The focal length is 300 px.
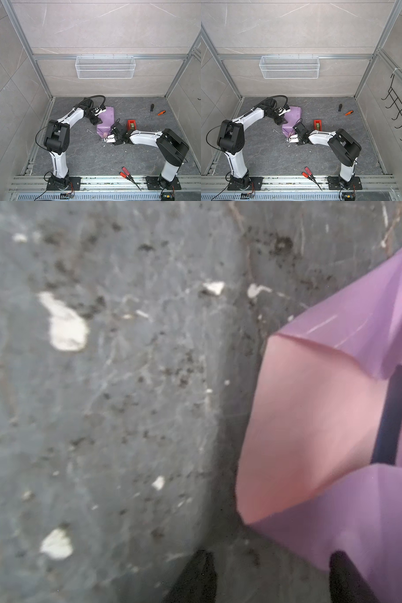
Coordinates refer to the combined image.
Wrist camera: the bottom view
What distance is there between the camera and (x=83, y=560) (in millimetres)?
91

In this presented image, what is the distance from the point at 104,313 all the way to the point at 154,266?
1.7 cm

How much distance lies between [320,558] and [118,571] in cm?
6.6

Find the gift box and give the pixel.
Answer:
[392,418]

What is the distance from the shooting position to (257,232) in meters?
0.09

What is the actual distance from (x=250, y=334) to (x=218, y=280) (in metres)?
0.02

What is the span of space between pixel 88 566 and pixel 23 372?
5.1cm

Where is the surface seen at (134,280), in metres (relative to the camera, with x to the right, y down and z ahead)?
(-0.016, -0.029, 0.082)

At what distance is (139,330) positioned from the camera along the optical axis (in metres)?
0.08

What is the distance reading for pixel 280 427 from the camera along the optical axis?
0.316 ft

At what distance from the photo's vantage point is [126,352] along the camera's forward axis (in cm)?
8.4

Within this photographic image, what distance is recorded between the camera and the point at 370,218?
9.5 centimetres

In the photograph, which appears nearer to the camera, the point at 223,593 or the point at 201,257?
the point at 201,257

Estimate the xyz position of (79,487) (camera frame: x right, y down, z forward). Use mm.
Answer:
(-30, 21, 87)

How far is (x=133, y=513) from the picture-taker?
0.301ft

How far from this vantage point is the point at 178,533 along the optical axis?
0.10 metres
